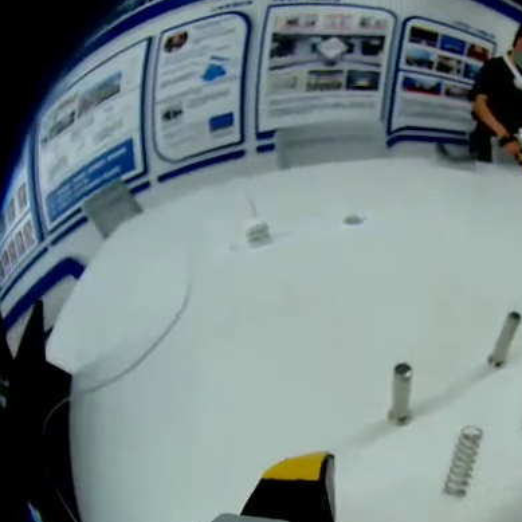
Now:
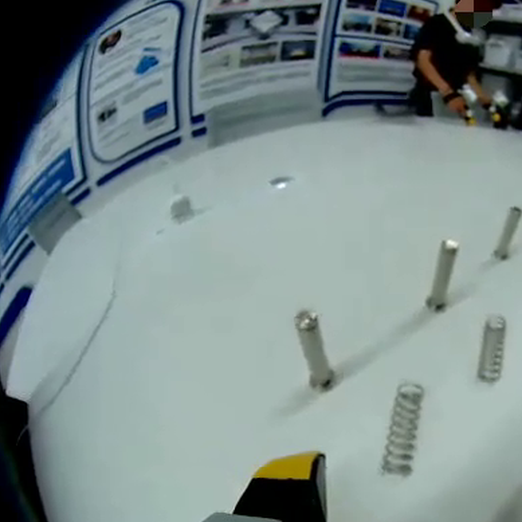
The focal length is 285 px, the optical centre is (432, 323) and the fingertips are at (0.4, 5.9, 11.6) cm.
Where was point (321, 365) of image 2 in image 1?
[403, 405]
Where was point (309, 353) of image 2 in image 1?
[395, 395]
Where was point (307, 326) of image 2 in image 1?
[406, 378]
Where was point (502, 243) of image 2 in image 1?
out of view
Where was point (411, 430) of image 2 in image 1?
[469, 463]
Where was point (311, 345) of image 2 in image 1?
[400, 390]
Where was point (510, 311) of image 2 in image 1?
out of view
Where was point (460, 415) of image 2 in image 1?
[509, 455]
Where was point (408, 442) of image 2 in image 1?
[466, 472]
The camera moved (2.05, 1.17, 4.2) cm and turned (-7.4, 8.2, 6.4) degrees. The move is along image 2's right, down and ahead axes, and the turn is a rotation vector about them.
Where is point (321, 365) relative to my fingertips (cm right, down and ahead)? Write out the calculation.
In image 1: (403, 405)
Lens distortion: too large to triangulate
Depth ≈ 14.9 cm
Right of the camera ≈ -6.2 cm
Down from the camera ≈ 2.4 cm
Offset = (right, down, depth) − fingertips = (-6.2, 2.4, 14.9) − (0.4, 5.9, 11.6) = (-6.6, -3.5, 3.3) cm
Between the fingers? no
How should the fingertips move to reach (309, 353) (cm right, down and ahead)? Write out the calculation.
In image 1: (395, 395)
Lens distortion: too large to triangulate
Depth ≈ 13.7 cm
Right of the camera ≈ -6.4 cm
Down from the camera ≈ 1.6 cm
Offset = (right, down, depth) − fingertips = (-6.4, 1.6, 13.7) − (0.4, 5.9, 11.6) = (-6.8, -4.3, 2.1) cm
Between the fingers? no
